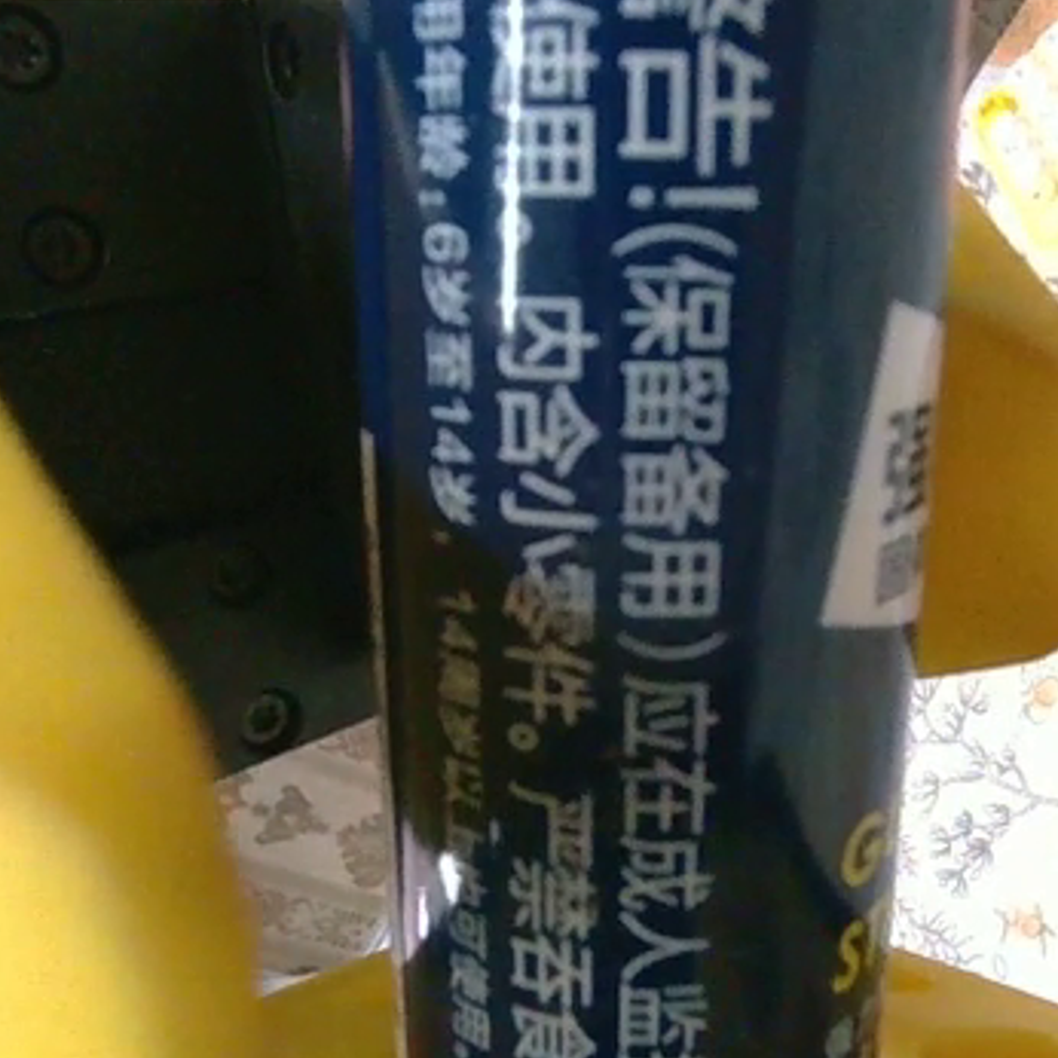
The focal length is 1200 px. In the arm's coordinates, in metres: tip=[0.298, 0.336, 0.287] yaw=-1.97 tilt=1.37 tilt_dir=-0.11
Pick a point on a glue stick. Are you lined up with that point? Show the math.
Glue stick: at (652, 503)
Where the gripper would land if lowered straight down: right of the image
Offset right in the image ≈ 0.047 m, ignoring height (the point only appears left of the landing spot because of the viewpoint)
Offset up in the image ≈ -0.006 m
Image right, in the arm's axes = (cos(yaw), sin(yaw)) = (cos(-1.97), sin(-1.97)) = (-0.389, -0.921)
Image up, in the arm's axes = (-sin(yaw), cos(yaw)) = (0.921, -0.389)
Move = offset right * image right + offset up * image up = 0.047 * (-0.389, -0.921) + (-0.006) * (0.921, -0.389) = (-0.024, -0.041) m
New position = tip + move = (0.298, 0.336) + (-0.024, -0.041) = (0.274, 0.295) m
Length of the move = sqrt((-0.024)^2 + (-0.041)^2) = 0.048 m
Lined up (within 0.02 m)? 0.048 >= 0.02, so no
